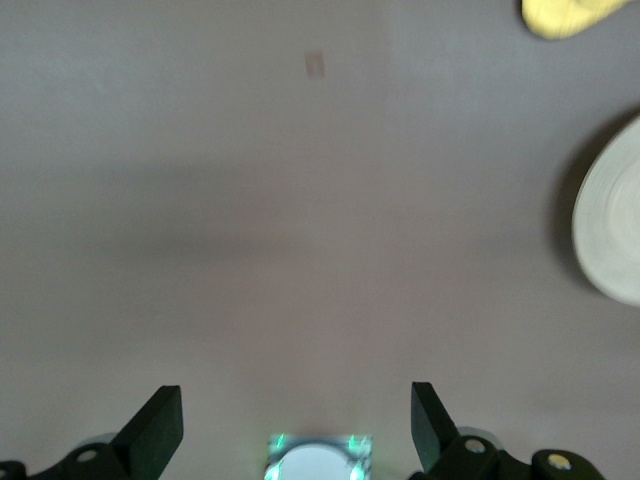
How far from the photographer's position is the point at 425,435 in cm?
12.7

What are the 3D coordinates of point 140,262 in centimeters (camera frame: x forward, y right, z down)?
(61.1, -28.9, 2.9)

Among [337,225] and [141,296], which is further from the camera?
[141,296]

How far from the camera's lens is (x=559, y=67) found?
50.8 cm

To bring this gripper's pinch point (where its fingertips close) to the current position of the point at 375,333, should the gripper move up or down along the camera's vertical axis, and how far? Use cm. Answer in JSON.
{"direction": "down", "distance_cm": 8.5}

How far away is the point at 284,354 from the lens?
25.95 inches

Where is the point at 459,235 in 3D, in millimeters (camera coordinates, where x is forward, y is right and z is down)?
(585, 206, -14)

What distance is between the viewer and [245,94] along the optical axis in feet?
1.730

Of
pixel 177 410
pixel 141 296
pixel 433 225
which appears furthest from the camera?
pixel 141 296

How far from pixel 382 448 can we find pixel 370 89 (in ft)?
2.055

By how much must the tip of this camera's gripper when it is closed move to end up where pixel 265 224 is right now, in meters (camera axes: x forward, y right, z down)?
(0.420, -0.076, -0.092)

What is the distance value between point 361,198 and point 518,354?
1.253ft

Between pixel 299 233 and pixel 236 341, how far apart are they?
0.221m

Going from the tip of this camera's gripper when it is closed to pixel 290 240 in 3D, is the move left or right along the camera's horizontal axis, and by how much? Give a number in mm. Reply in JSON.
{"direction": "left", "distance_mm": 39}

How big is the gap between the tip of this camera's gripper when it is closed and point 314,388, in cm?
55.1

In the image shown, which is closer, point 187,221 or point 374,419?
point 187,221

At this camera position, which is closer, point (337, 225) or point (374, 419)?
point (337, 225)

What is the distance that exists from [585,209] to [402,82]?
0.308 meters

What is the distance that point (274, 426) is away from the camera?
0.711 meters

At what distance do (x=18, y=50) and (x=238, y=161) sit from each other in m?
0.321

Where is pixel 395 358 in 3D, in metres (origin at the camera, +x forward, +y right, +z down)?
(0.657, 0.123, 0.194)

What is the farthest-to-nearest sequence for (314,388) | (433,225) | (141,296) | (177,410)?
(314,388)
(141,296)
(433,225)
(177,410)

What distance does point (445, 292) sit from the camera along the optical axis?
2.020 ft

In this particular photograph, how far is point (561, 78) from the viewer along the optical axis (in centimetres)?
51.2

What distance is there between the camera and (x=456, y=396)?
680 millimetres

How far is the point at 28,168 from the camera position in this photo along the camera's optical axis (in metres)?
0.566

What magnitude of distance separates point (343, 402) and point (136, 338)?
0.376 meters
